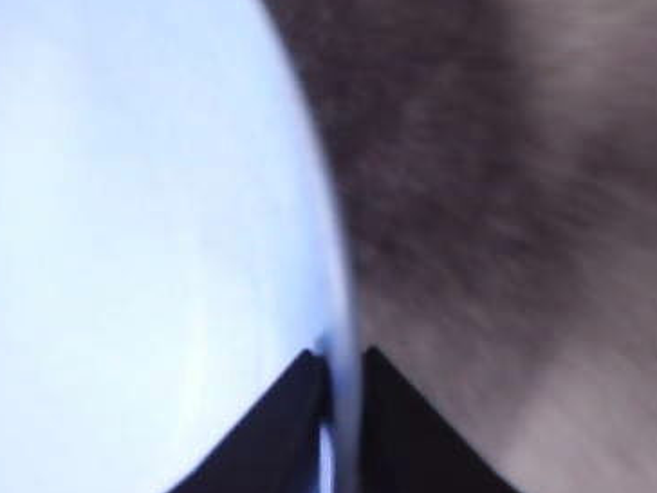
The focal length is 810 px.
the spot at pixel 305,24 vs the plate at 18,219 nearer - the spot at pixel 305,24
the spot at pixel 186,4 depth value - 13.9 centimeters
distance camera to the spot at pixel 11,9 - 16.1 centimeters
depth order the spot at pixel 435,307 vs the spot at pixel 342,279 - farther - the spot at pixel 435,307
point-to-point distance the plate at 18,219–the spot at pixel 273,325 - 6.7 centimeters
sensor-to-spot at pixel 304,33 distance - 13.5 centimeters
